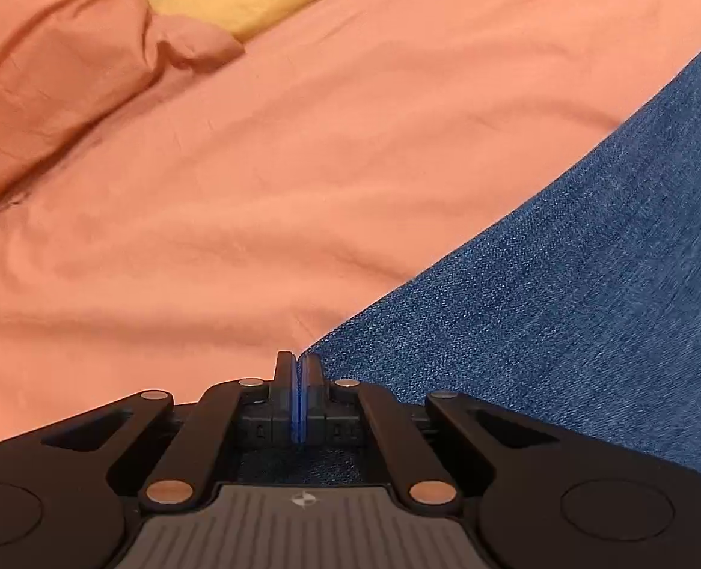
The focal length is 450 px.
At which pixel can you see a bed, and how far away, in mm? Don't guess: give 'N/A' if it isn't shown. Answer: column 300, row 124, 299 millimetres
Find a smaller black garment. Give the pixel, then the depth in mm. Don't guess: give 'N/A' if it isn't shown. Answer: N/A
